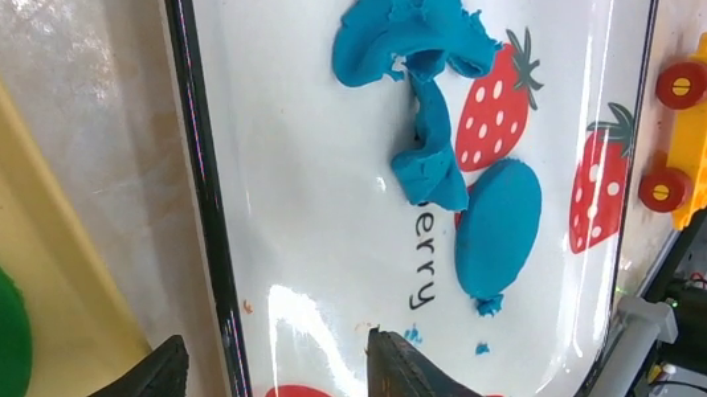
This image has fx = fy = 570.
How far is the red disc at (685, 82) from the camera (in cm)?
32.2
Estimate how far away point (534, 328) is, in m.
0.31
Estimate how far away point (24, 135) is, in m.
0.12
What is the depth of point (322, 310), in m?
0.20
